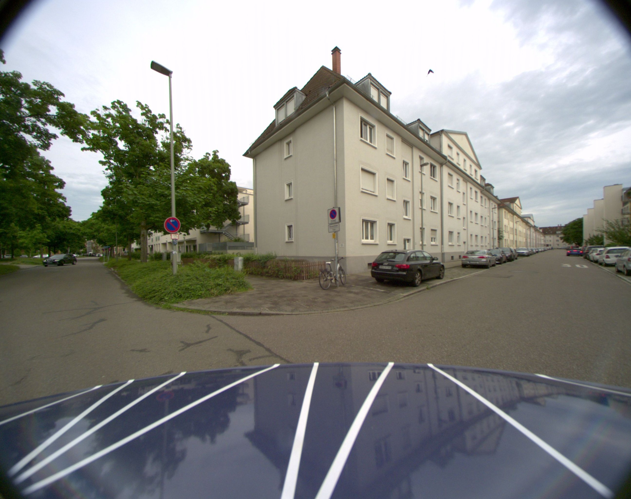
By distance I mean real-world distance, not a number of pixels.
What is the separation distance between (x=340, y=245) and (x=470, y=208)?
79.1ft

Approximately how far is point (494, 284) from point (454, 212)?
16448 mm

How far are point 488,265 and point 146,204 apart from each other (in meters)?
21.4

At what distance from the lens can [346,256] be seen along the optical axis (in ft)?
39.8

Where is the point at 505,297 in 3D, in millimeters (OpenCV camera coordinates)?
(6369, 1545, 7482)

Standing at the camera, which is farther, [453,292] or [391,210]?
[391,210]

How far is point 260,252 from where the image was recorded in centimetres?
1924

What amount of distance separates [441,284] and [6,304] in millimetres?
16433

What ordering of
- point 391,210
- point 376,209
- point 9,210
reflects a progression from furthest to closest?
point 9,210
point 391,210
point 376,209

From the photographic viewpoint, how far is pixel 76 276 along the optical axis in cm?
1663

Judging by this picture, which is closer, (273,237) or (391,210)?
(391,210)

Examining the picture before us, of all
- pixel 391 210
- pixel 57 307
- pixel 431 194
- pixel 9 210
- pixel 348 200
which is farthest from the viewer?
pixel 9 210

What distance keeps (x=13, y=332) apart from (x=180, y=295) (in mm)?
3254

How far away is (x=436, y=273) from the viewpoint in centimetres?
983

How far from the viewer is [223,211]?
20644 mm

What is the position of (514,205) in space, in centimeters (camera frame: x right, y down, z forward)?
(5082, -1195, 5706)

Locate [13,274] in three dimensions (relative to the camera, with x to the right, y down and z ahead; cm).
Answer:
(-2720, 204, 1991)

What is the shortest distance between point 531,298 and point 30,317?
48.9 ft

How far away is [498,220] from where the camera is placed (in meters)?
42.3

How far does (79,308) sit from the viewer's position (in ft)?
22.8

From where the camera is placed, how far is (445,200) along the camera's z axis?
21917mm

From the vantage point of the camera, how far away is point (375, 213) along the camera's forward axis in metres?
14.1
